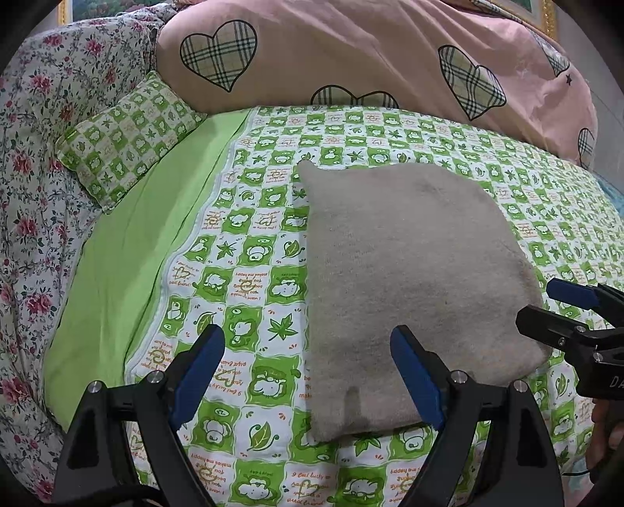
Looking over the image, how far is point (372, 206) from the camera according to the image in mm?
233

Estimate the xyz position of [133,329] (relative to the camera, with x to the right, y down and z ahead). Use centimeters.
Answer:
(-19.6, 7.6, 21.1)

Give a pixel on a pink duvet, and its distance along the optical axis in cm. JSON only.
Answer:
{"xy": [351, 59], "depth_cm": 35.8}

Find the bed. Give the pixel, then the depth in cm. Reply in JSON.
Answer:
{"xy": [250, 250], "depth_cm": 27.4}

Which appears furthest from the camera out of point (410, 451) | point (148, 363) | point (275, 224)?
point (275, 224)

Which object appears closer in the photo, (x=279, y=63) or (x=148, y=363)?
(x=148, y=363)

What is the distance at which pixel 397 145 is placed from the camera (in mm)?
378

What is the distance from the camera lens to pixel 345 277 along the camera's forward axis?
19.2 cm

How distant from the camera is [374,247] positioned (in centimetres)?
20.2

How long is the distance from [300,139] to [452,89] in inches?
15.57

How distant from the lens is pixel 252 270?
25.5cm

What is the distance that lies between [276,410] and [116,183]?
48.7 centimetres

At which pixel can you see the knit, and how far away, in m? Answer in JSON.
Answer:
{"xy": [413, 281], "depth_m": 0.179}

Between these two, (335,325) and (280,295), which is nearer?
(335,325)

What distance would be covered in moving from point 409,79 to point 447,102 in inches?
4.35

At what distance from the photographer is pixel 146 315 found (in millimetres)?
221

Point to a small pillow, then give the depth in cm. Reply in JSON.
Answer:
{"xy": [125, 140], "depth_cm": 33.5}

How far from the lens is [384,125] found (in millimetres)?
418

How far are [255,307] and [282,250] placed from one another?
74mm

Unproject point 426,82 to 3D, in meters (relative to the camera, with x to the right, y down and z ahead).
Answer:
(0.266, -0.402, 0.378)

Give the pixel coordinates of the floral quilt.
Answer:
(35, 164)

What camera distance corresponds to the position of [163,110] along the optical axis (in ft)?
1.25
